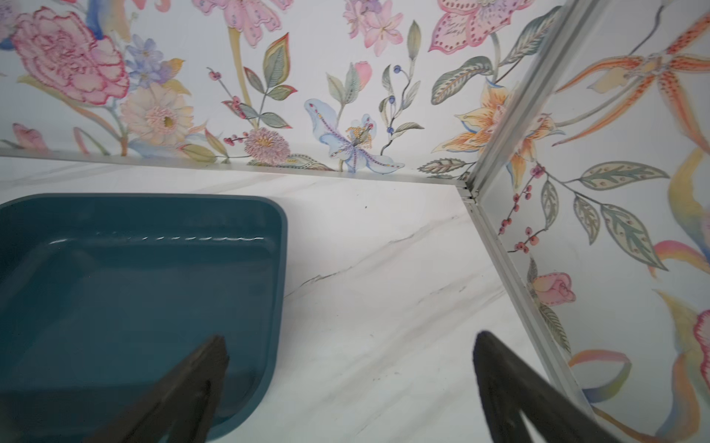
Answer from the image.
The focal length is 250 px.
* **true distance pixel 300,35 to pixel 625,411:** 63 centimeters
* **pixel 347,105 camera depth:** 44 centimeters
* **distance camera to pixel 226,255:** 37 centimeters
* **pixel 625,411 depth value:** 30 centimeters
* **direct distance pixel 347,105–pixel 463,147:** 25 centimeters
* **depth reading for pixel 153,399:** 6 centimeters
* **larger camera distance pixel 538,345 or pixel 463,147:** pixel 463,147
